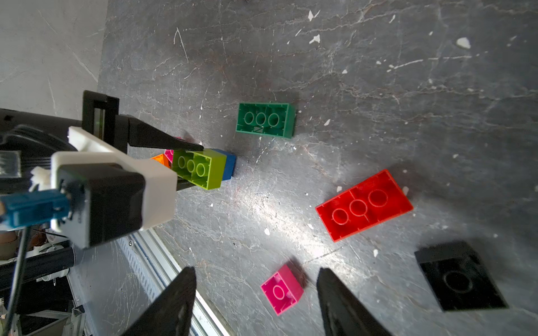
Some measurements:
Q1. Trimming the image from the bottom edge upward, which of the blue connector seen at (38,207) or the pink brick seen at (282,289) stays visible longer?
A1. the blue connector

Q2. If a cursor that belongs on the pink brick seen at (282,289) sat on the blue connector instead, which way would it be off, right or left?
A2. left

Q3. Compared with the left side of the image, does the right side show more or less of the blue connector?
A3. less

Q4. Suppose a leash fixed at the camera lets a toy go as far as the pink brick seen at (282,289) at most. Could the toy get to the blue connector?
A4. yes

Q5. If they were exactly equal in size, which would fill less of the frame: the pink brick seen at (282,289) or the blue connector?
A5. the pink brick

